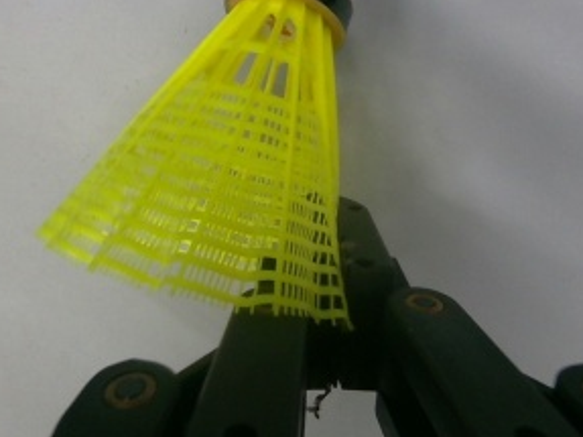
| the shuttlecock at column 234, row 169 distance from lens | 0.070m. |
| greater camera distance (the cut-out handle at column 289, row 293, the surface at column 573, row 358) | Not in frame. |
| measured distance the surface at column 573, row 129 to the surface at column 386, row 59 | 0.051m. |
